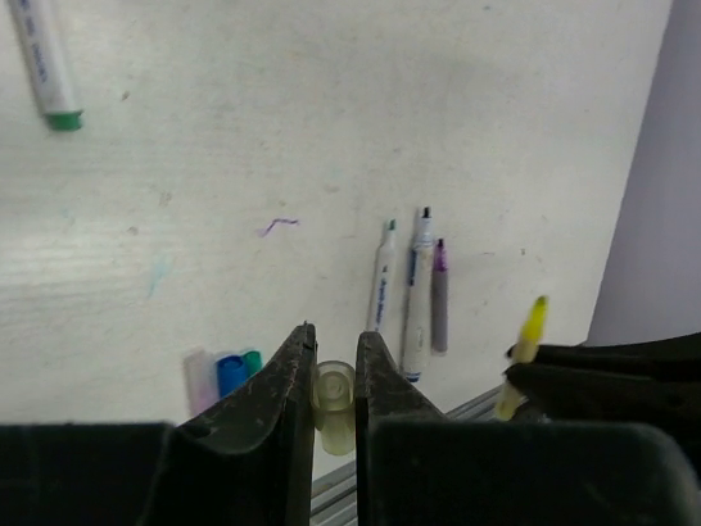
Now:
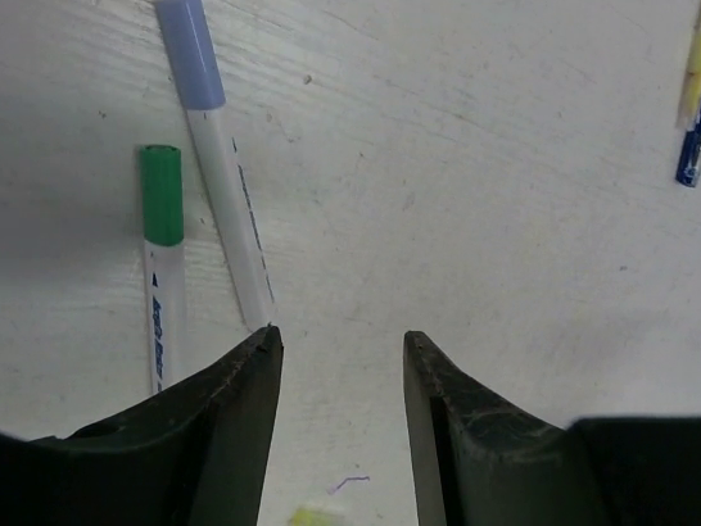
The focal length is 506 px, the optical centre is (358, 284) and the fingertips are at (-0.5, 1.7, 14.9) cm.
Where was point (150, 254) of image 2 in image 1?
out of view
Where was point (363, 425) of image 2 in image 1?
[277, 148]
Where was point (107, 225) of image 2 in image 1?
out of view
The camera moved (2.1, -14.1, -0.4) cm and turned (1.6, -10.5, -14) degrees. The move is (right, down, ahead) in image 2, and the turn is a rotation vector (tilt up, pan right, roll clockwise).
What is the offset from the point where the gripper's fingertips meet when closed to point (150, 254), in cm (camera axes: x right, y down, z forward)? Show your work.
Match in image 1: out of view, so can't triangulate
Depth by eye ~ 16.6 cm
Right of the camera = (x - centre x) * depth / focal length = (150 - 358) * 16.6 / 506 = -6.8 cm
Down from the camera = (y - centre y) * depth / focal length = (254 - 284) * 16.6 / 506 = -1.0 cm
From the fingertips = (right, down, depth) - fingertips = (-6.8, -1.0, 16.6) - (-0.5, 1.7, 14.9) = (-6.3, -2.7, 1.7) cm
Would closing now pinch that exact spot? no
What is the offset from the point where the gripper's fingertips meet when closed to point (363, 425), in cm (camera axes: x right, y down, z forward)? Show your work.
Match in image 1: (277, 148)
Lens distortion: small
Corrected for the turn = (277, 148) rotated by (-1.6, 10.5, 14) degrees = (403, 160)
Shift in y = 160 - 425 = -265 px
Pixels from centre = 160 - 284 = -124 px
Depth = (focal length * move down - pixels from centre * move ahead) / shift = (506 * (-14.1) - (-124) * (-0.4)) / (-265) = (-7134.6 - 49.6) / (-265) = -7184.2 / (-265) = 27.1 cm
Right of the camera = (x - centre x) * depth / focal length = (363 - 358) * 27.1 / 506 = 0.3 cm
Down from the camera = (y - centre y) * depth / focal length = (425 - 284) * 27.1 / 506 = 7.6 cm
From the fingertips = (right, down, depth) - fingertips = (0.3, 7.6, 27.1) - (-0.5, 1.7, 14.9) = (0.8, 5.9, 12.2) cm
Would closing now pinch that exact spot? no
